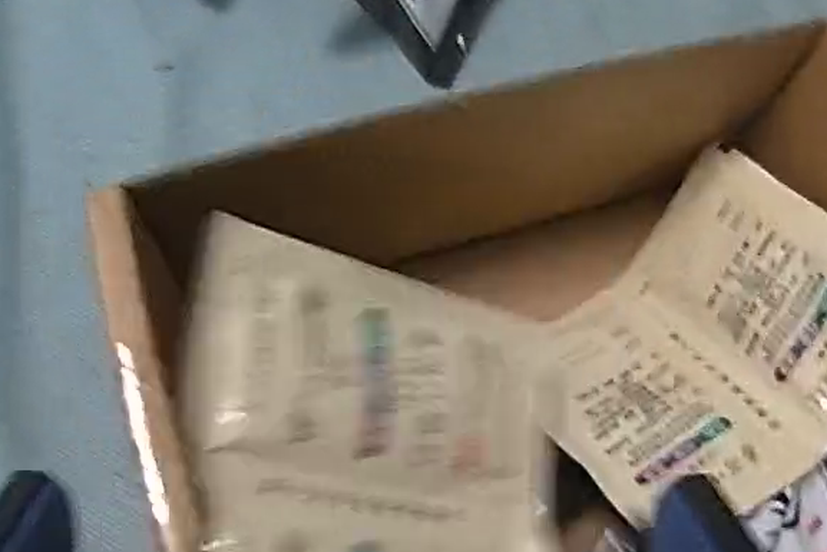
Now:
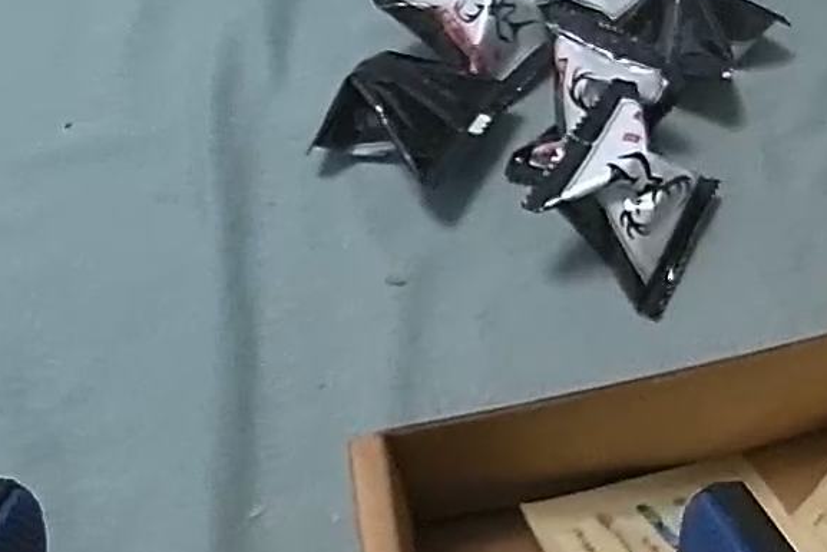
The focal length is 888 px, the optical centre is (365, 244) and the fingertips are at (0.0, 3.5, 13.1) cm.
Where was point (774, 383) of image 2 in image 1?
[575, 136]
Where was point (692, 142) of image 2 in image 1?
out of view
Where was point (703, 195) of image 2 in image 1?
out of view
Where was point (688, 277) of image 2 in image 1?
[479, 46]
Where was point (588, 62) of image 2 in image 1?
out of view
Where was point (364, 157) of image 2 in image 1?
out of view
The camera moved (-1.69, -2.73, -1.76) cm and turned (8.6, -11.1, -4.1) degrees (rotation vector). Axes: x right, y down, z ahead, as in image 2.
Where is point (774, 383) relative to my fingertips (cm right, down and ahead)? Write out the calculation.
Match in image 1: (575, 136)
Lens distortion: too large to triangulate
Depth by eye ≈ 19.6 cm
Right of the camera ≈ 9.9 cm
Down from the camera ≈ 3.4 cm
Offset = (right, down, depth) - fingertips = (9.9, 3.4, 19.6) - (0.0, 3.5, 13.1) = (9.9, -0.1, 6.5) cm
Would closing now pinch that exact spot? no
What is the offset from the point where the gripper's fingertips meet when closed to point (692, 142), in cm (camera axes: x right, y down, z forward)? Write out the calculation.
Match in image 1: out of view, so can't triangulate
Depth by eye ≈ 30.7 cm
Right of the camera ≈ 12.0 cm
Down from the camera ≈ -3.7 cm
Offset = (right, down, depth) - fingertips = (12.0, -3.7, 30.7) - (0.0, 3.5, 13.1) = (12.0, -7.2, 17.6) cm
Would closing now pinch that exact spot? no
